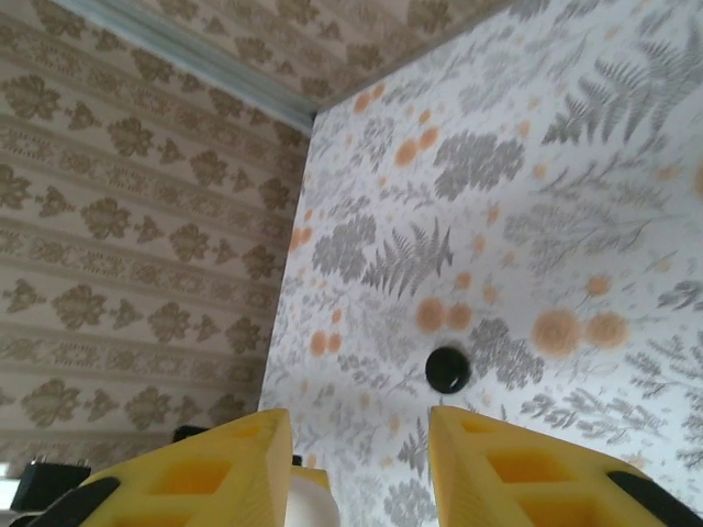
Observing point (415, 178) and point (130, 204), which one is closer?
point (415, 178)

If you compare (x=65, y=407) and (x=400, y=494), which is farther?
(x=65, y=407)

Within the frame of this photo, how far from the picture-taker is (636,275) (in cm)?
33.9

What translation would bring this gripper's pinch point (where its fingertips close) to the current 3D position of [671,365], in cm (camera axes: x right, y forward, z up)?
(22.8, 21.3, -3.8)

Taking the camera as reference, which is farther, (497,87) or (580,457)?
(497,87)

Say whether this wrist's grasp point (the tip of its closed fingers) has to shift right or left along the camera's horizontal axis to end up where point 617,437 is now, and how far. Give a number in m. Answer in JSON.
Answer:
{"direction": "right", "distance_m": 0.198}

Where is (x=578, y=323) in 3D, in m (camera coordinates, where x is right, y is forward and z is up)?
(0.191, 0.364, -0.051)

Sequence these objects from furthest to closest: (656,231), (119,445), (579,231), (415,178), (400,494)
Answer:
(119,445)
(415,178)
(400,494)
(579,231)
(656,231)

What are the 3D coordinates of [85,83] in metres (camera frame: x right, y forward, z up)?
(-0.422, 0.664, 0.281)

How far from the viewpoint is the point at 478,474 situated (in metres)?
0.06

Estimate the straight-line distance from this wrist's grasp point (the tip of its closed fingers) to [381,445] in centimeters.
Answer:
44.2

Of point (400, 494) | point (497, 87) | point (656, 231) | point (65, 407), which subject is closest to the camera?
point (656, 231)

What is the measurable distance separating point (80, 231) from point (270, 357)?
0.36 m

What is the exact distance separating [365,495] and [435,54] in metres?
0.59

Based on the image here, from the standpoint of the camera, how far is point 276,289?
85.4 centimetres

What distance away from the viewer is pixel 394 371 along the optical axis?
20.16 inches

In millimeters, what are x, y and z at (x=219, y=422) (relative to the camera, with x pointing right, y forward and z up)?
(-244, 767, -286)

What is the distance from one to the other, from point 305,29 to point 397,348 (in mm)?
518

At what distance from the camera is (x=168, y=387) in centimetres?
71.8

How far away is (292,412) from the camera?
652 mm

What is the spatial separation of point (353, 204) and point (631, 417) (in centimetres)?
45.9

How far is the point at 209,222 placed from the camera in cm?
77.8

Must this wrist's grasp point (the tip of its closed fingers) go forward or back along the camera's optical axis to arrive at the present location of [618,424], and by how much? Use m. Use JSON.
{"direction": "forward", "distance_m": 0.229}

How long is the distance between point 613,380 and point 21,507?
40.1cm

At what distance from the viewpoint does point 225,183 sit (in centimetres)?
80.2

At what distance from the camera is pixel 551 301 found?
0.39 m

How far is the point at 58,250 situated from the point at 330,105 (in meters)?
0.53
